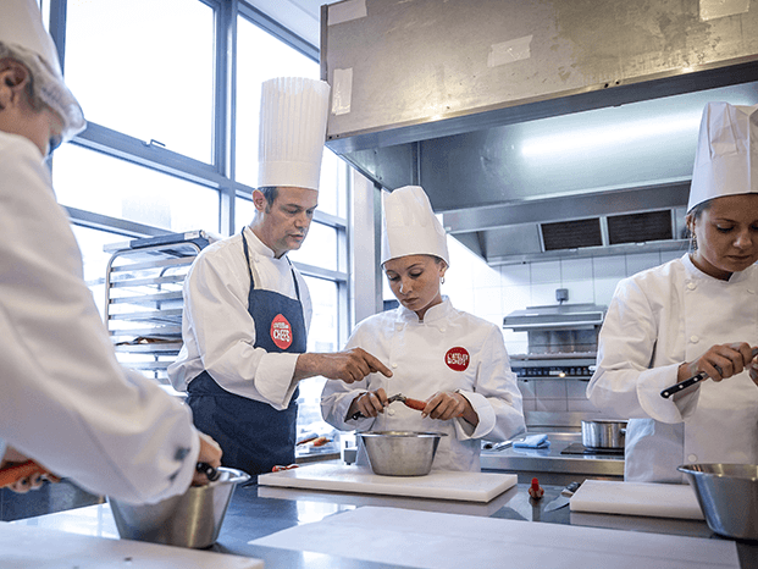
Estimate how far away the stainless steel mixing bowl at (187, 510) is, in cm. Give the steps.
Edges: (112, 516), (250, 477)
Real span ≈ 21.9 cm
Span in the image = sqrt((250 - 112)^2 + (516 - 477)^2) = 143 px
Focal length ≈ 650 px
Depth = focal length * real span / span in the image = 650 * 21.9 / 143 = 99.5 cm
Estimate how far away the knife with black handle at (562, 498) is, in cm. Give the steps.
Edges: (548, 512), (579, 482)
Real span ≈ 9.7 cm
Span in the image = sqrt((579 - 548)^2 + (512 - 482)^2) = 43 px
Depth = focal length * real span / span in the image = 650 * 9.7 / 43 = 146.6 cm
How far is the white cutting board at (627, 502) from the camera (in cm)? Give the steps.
Edges: (569, 498), (700, 507)
Real span ≈ 26.8 cm
Span in the image = sqrt((700 - 569)^2 + (507 - 498)^2) = 131 px
Depth = focal length * real span / span in the image = 650 * 26.8 / 131 = 133.0 cm
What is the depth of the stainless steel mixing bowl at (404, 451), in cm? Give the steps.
Edges: (357, 436), (441, 436)
Real span ≈ 21.8 cm
Span in the image = 441 - 357 = 84 px
Depth = focal length * real span / span in the image = 650 * 21.8 / 84 = 168.7 cm
